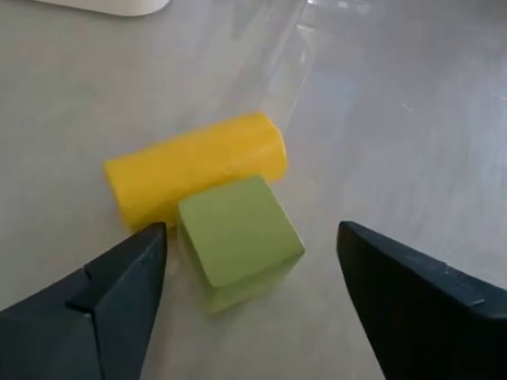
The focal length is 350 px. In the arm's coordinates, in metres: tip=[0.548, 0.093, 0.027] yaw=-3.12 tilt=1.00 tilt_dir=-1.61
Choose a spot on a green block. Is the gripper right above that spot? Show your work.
Green block: at (243, 248)
Where the gripper would land: (261, 239)
Gap right in the image ≈ -0.007 m
Gap up in the image ≈ -0.007 m
Image right, in the arm's axes = (cos(yaw), sin(yaw)) = (cos(-3.12), sin(-3.12)) = (-1.000, -0.022)
Image up, in the arm's axes = (-sin(yaw), cos(yaw)) = (0.022, -1.000)
Move = gap right * image right + gap up * image up = -0.007 * (-1.000, -0.022) + (-0.007) * (0.022, -1.000) = (0.007, 0.007) m
Target = tip + move = (0.548, 0.093) + (0.007, 0.007) = (0.555, 0.100) m
Length of the move = sqrt(0.007^2 + 0.007^2) = 0.010 m
Lined up (within 0.02 m)? 0.010 < 0.02, so yes
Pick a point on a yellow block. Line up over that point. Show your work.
Yellow block: at (231, 151)
Where the gripper would land: (261, 239)
Gap right in the image ≈ -0.010 m
Gap up in the image ≈ 0.028 m
Image right, in the arm's axes = (cos(yaw), sin(yaw)) = (cos(-3.12), sin(-3.12)) = (-1.000, -0.022)
Image up, in the arm's axes = (-sin(yaw), cos(yaw)) = (0.022, -1.000)
Move = gap right * image right + gap up * image up = -0.010 * (-1.000, -0.022) + 0.028 * (0.022, -1.000) = (0.011, -0.028) m
Target = tip + move = (0.548, 0.093) + (0.011, -0.028) = (0.559, 0.065) m
Length of the move = sqrt(0.011^2 + (-0.028)^2) = 0.030 m
Lined up before moving (within 0.02 m)? 0.030 >= 0.02, so no
